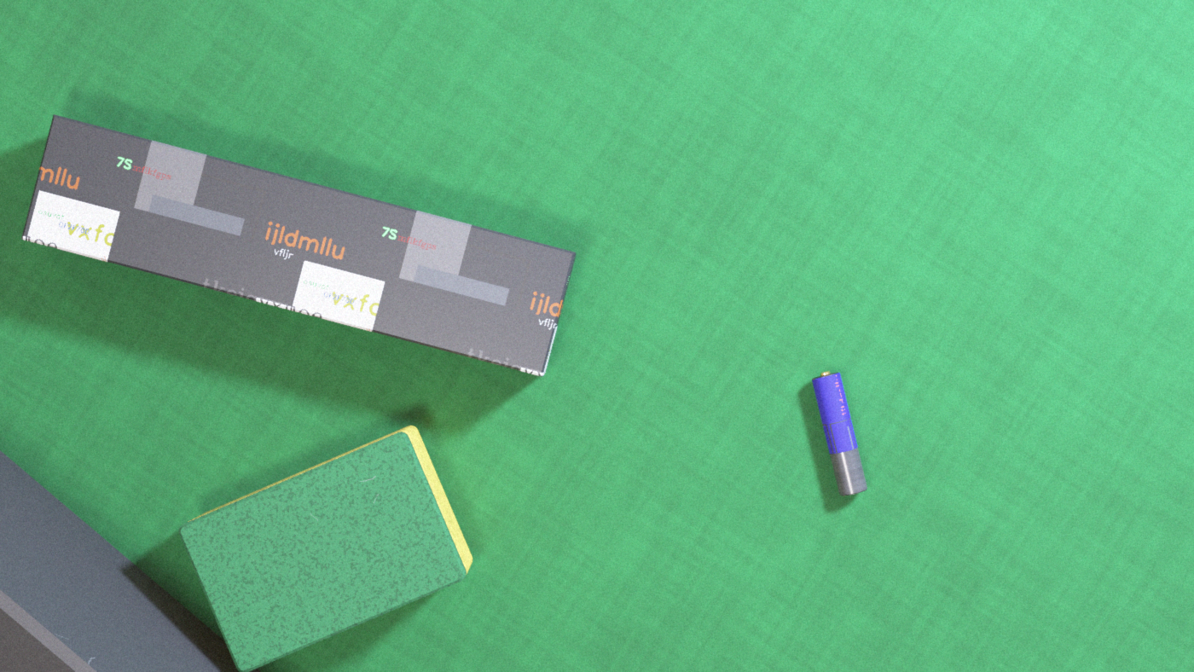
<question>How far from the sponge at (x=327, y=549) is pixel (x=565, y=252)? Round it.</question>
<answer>Approximately 13 cm.</answer>
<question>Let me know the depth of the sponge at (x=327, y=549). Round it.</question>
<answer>It's roughly 64 cm from the lens.</answer>
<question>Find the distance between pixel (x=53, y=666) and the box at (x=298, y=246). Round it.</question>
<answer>About 18 cm.</answer>
